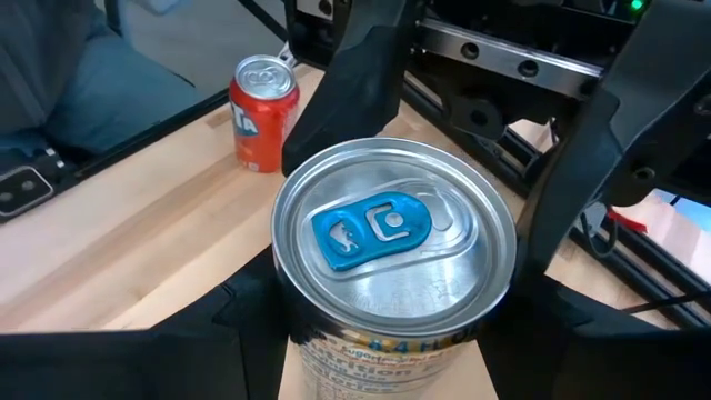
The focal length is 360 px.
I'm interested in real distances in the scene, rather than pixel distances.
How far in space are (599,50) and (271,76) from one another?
0.27 m

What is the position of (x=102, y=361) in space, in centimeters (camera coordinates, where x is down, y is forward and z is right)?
(1.6, 3.4, -2.4)

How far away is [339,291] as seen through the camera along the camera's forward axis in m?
0.07

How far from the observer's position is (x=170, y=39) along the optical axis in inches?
66.58

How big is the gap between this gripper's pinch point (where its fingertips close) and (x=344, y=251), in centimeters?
3.5

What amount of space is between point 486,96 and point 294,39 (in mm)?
87

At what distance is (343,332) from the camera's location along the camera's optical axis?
72 mm

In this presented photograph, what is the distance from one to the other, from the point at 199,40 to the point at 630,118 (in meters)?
1.97

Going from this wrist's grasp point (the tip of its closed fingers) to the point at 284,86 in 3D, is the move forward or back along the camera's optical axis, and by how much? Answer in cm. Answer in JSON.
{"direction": "forward", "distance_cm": 22.4}

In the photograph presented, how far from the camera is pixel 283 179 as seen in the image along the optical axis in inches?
16.63

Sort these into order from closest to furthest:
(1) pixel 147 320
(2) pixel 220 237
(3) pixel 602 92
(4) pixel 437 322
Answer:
(4) pixel 437 322 → (3) pixel 602 92 → (1) pixel 147 320 → (2) pixel 220 237

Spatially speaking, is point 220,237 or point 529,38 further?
point 220,237

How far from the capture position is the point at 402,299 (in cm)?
7.3

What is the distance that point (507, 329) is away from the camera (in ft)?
0.26

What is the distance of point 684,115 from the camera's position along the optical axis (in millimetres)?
92

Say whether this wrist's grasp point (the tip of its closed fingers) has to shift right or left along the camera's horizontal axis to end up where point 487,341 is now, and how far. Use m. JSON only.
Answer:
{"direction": "right", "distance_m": 0.022}

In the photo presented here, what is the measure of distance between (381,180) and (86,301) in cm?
34.9

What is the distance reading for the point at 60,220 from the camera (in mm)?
346

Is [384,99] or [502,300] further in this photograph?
[384,99]

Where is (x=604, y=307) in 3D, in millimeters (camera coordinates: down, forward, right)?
(21, 66, 46)

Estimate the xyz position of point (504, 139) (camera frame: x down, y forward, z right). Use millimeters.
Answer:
(-80, 512, 215)

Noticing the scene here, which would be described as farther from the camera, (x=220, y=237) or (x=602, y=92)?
(x=220, y=237)

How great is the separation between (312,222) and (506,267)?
0.143 feet

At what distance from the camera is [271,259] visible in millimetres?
88

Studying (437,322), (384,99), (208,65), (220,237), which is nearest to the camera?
(437,322)

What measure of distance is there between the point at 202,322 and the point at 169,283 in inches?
12.72

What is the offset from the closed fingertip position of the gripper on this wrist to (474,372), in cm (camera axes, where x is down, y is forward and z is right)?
(16.0, 25.2, 11.2)
